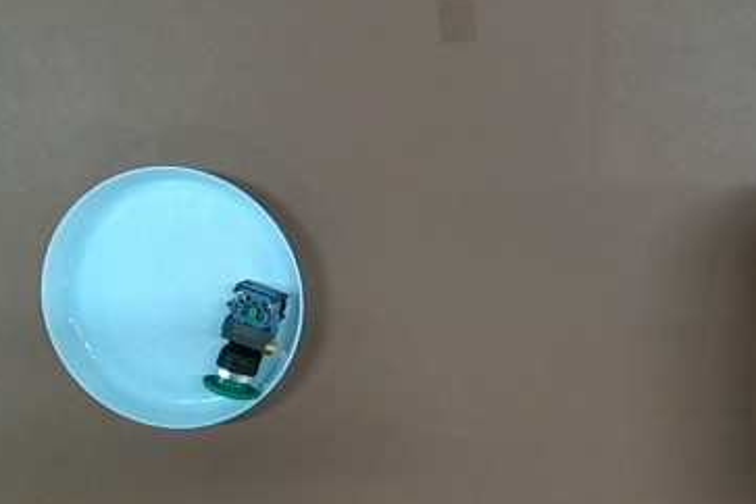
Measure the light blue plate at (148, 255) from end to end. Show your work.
True size ~ 18.4 cm
Opposite edges: (42, 297), (303, 297)
Size in pixels = 303 - 42 = 261 px
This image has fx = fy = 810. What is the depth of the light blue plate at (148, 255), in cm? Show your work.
Distance = focal length * true size / size in pixels = 810 * 18.4 / 261 = 57.1 cm
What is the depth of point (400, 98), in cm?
55.4
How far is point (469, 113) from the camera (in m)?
0.55
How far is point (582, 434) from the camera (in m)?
0.58
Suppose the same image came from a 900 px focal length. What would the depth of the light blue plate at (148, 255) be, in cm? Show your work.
Distance = focal length * true size / size in pixels = 900 * 18.4 / 261 = 63.4 cm
